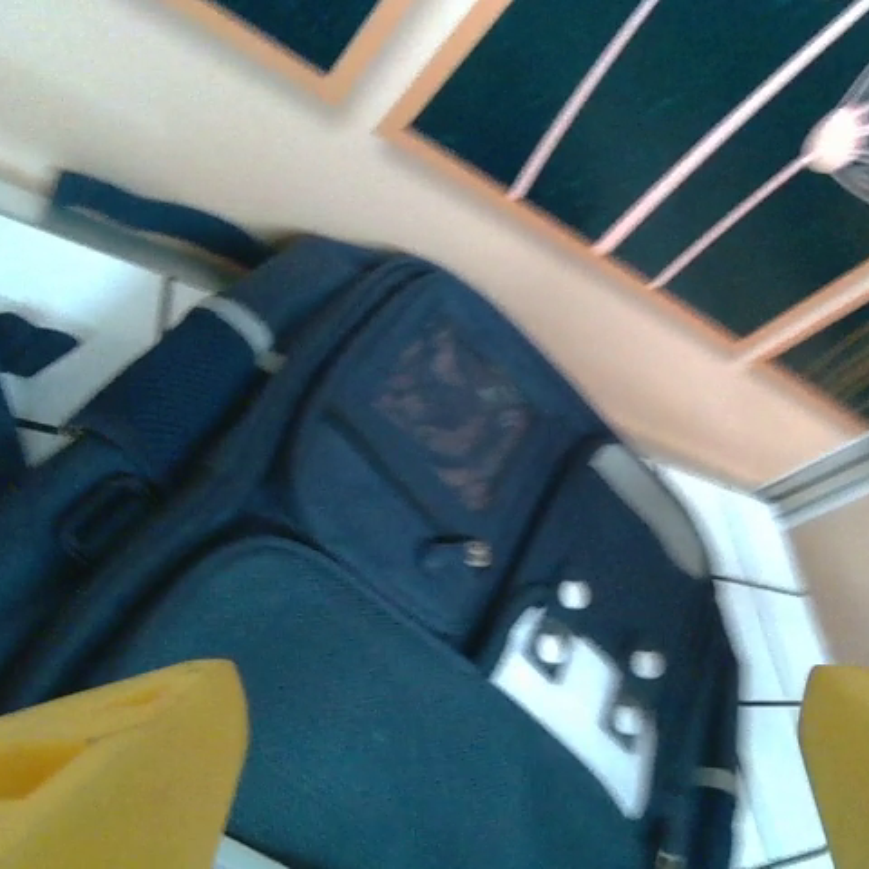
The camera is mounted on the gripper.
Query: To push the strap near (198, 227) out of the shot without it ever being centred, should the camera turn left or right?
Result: right
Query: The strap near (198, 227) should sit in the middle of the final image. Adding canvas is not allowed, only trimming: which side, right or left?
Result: right
